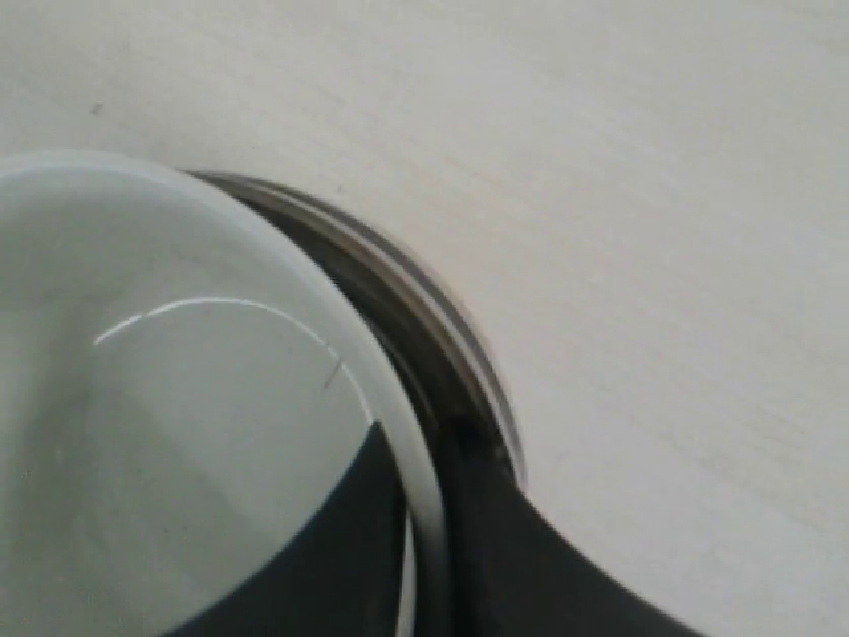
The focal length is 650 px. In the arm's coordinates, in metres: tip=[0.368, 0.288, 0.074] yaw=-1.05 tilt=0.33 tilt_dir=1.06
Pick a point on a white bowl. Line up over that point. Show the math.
White bowl: at (161, 439)
Spot straight below the gripper: (459, 381)
Error right in the image ≈ -0.067 m
Error up in the image ≈ -0.009 m
Image right, in the arm's axes = (cos(yaw), sin(yaw)) = (cos(-1.05), sin(-1.05)) = (0.498, -0.867)
Image up, in the arm's axes = (-sin(yaw), cos(yaw)) = (0.867, 0.498)
Move = error right × image right + error up × image up = -0.067 × (0.498, -0.867) + (-0.009) × (0.867, 0.498) = (-0.041, 0.054) m
Goal = tip + move = (0.368, 0.288) + (-0.041, 0.054) = (0.327, 0.342) m
Distance to move = √((-0.041)² + 0.054²) = 0.068 m
Lined up already (within 0.02 m)? 0.068 ≥ 0.02, so no
